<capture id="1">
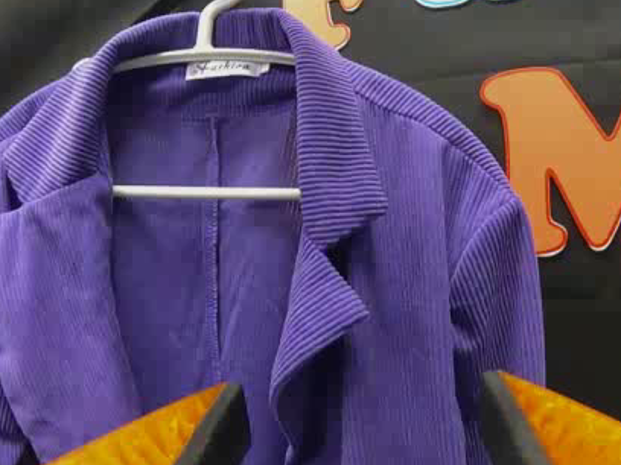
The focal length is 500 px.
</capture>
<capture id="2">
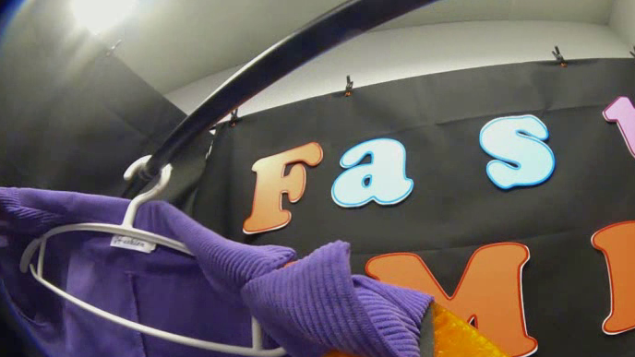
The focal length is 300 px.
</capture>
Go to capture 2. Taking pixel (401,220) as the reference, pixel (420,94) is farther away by 176 millimetres.
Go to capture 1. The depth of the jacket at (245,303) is 305 millimetres.
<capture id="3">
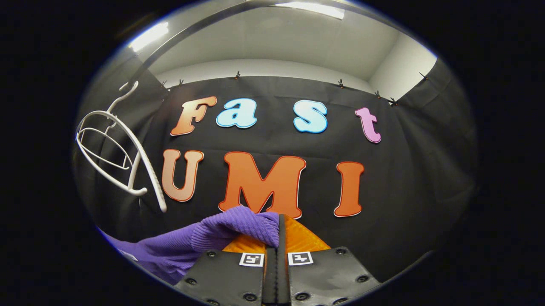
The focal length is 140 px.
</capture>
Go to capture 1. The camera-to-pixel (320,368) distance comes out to 273 millimetres.
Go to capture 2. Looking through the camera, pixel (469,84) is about 745 millimetres away.
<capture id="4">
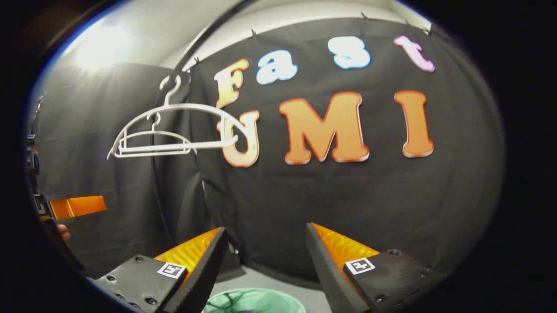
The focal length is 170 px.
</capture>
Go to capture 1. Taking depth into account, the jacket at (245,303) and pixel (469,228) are 146 millimetres apart.
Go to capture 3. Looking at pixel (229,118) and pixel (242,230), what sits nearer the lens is pixel (242,230).
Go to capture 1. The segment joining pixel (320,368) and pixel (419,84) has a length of 564 millimetres.
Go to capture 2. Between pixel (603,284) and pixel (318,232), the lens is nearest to pixel (603,284).
